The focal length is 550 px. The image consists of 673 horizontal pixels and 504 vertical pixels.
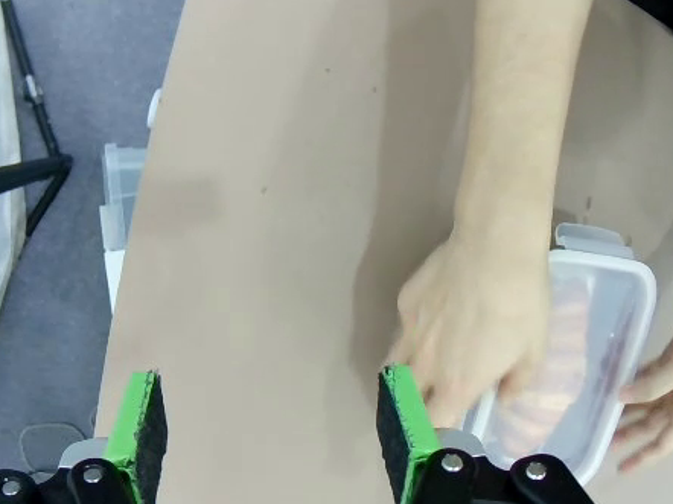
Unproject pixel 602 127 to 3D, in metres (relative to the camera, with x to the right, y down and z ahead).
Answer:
(0.213, -0.098, 0.400)

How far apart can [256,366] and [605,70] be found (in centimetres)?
35.2

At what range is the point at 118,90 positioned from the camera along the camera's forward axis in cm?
127.1

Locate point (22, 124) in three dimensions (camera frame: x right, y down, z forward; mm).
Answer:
(-807, -334, 1241)

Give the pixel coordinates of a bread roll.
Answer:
(542, 393)

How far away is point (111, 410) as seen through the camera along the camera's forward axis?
1.169 ft

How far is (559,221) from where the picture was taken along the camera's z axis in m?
0.404

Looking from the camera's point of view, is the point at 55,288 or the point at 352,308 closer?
the point at 352,308

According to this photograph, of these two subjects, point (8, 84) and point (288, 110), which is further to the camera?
point (8, 84)

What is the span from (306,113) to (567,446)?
32.4 cm

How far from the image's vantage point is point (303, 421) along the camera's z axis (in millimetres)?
386

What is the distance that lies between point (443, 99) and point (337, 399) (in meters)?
0.224

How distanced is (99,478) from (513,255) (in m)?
0.239

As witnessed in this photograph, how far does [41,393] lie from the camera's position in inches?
52.77

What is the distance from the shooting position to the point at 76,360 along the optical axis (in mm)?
1349

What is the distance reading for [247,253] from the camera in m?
0.355

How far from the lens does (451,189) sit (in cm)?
37.9

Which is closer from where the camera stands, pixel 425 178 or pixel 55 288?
pixel 425 178
